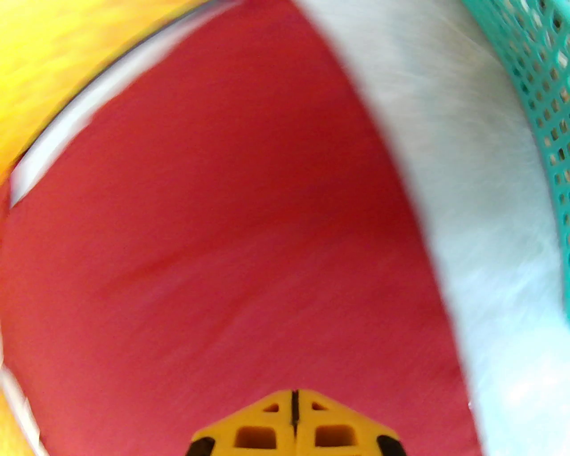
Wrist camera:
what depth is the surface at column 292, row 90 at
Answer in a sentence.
The estimated depth of the surface at column 292, row 90 from the camera is 16.1 cm.
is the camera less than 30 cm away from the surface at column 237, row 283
yes
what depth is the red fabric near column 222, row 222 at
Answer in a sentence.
The red fabric near column 222, row 222 sits 17.2 cm from the camera.
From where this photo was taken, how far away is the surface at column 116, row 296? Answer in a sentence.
The surface at column 116, row 296 is at a depth of 19.6 cm.
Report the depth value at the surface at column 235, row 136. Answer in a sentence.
The surface at column 235, row 136 lies at roughly 17.0 cm from the camera.
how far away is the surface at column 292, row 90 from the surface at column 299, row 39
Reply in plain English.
Straight-line distance, the surface at column 299, row 39 to the surface at column 292, row 90: 4.2 cm.
